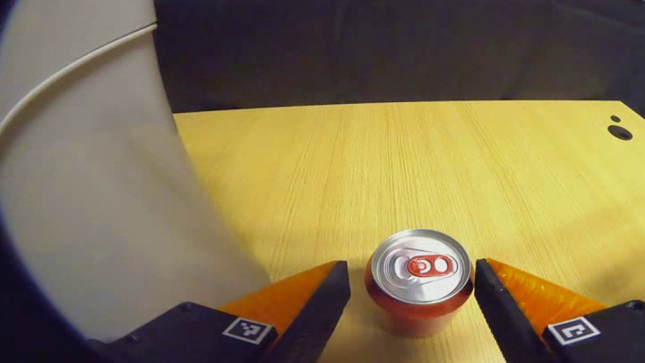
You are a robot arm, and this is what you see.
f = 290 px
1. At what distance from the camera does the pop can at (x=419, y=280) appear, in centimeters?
Approximately 13.6 centimeters.
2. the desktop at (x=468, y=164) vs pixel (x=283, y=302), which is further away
The desktop at (x=468, y=164).
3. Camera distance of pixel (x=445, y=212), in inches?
Approximately 11.8 inches.
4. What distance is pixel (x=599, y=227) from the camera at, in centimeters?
Approximately 22.4 centimeters.
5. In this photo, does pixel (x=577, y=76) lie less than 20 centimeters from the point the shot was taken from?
No.
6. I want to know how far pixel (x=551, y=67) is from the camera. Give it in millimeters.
Approximately 356 millimeters.
